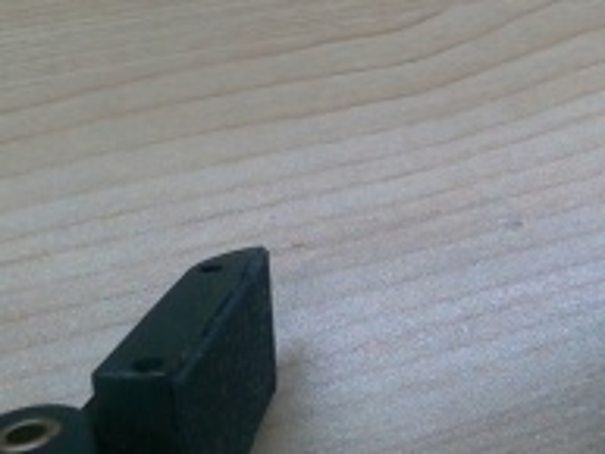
How far is the spot at pixel x=572, y=305 beyond the spot at pixel x=183, y=342 as seen from the camera? It's 1.5 inches deeper.
Quick one: depth of the spot at pixel x=32, y=314? Looks like 4.7 inches.
Say the depth of the spot at pixel x=559, y=267. The spot at pixel x=559, y=267 sits about 4.4 inches away.
Depth comparison between the spot at pixel x=499, y=352 and the spot at pixel x=252, y=392: which is farther? The spot at pixel x=499, y=352 is the more distant one.
Distance from the spot at pixel x=559, y=267 to the spot at pixel x=572, y=305? They're about 0.3 inches apart.
Does the spot at pixel x=415, y=236 sit beyond the 10 inches mark from the camera? No
